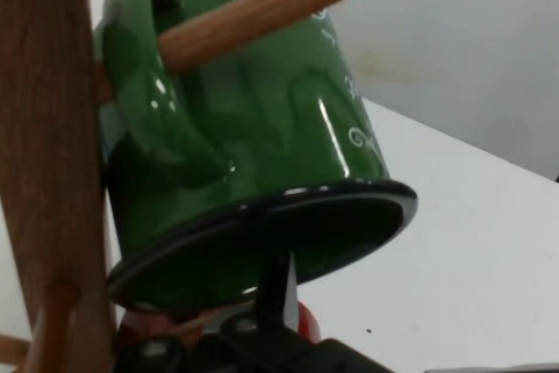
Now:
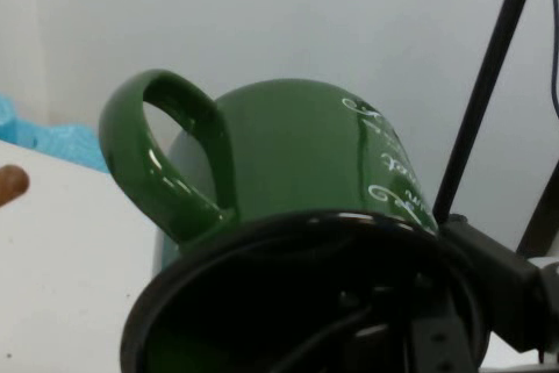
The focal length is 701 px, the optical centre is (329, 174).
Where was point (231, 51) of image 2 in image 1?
out of view
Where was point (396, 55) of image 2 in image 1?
out of view
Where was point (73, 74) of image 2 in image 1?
out of view
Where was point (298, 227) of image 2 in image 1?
moved
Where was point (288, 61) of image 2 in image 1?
out of view
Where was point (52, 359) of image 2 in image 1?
hidden
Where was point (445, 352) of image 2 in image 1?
on the gripper
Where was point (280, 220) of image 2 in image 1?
moved
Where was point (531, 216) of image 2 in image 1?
out of view
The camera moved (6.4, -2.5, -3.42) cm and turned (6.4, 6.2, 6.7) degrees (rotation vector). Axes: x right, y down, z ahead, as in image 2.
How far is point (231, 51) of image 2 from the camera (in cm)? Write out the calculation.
In image 1: out of view, so can't triangulate
Estimated depth ≈ 102.0 cm
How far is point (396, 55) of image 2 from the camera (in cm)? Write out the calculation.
In image 1: out of view, so can't triangulate
Estimated depth ≈ 96.9 cm
